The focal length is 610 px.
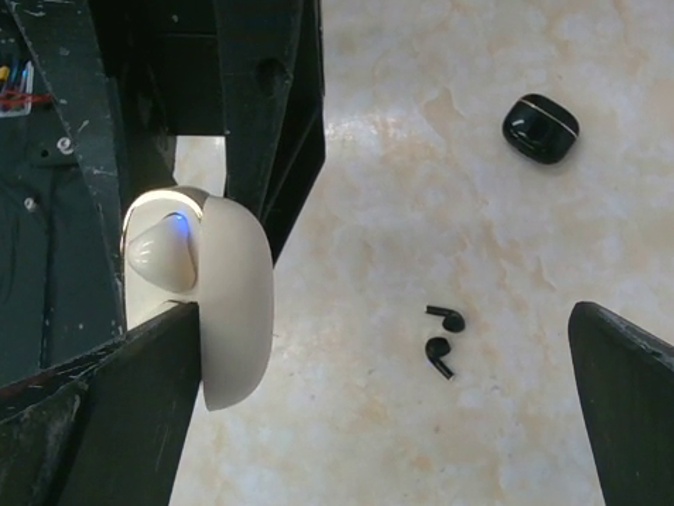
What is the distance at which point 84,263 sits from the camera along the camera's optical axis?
1.605ft

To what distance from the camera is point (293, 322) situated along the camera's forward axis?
1.503ft

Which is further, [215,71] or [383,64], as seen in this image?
[383,64]

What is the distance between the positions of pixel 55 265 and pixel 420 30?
33.9cm

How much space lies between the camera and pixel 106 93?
0.159 meters

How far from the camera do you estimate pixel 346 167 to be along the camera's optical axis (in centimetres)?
47.4

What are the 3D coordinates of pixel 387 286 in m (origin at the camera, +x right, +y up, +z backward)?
(0.039, -0.024, -0.452)

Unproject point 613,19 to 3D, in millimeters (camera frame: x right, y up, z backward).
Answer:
(222, 187, -461)

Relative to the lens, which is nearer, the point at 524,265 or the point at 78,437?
the point at 78,437

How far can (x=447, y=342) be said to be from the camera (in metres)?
0.431

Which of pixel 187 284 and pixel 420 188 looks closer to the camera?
pixel 187 284

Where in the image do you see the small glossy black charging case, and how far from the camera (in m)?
[541, 127], 0.432 m

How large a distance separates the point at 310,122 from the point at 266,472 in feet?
1.048

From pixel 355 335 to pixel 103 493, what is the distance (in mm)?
351

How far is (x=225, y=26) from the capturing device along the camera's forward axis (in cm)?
14.8

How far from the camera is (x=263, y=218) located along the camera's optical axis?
0.179m

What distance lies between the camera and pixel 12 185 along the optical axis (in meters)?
0.509

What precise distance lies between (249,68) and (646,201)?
1.230 feet
